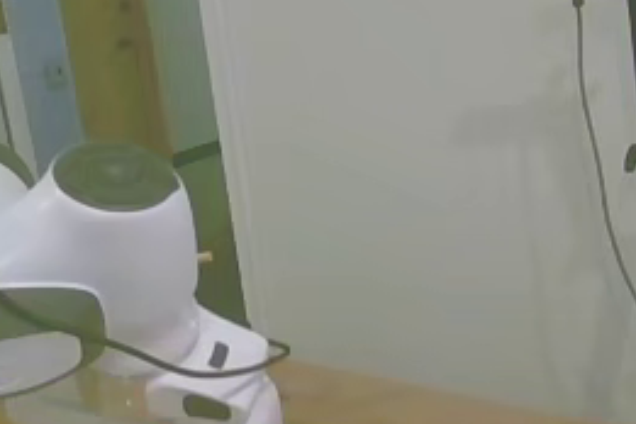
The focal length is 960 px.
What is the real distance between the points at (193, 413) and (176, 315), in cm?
7.4
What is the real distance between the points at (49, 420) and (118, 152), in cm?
23.6
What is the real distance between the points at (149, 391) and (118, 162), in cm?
15.2
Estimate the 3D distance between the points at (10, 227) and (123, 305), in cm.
7.7
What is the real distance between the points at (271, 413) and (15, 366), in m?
0.187
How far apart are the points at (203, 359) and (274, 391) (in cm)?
6.4
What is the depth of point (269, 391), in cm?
65.0
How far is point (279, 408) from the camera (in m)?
0.658
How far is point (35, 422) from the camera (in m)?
0.687
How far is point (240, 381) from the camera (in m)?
0.617
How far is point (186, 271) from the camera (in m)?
0.563
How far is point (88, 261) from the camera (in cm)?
52.6
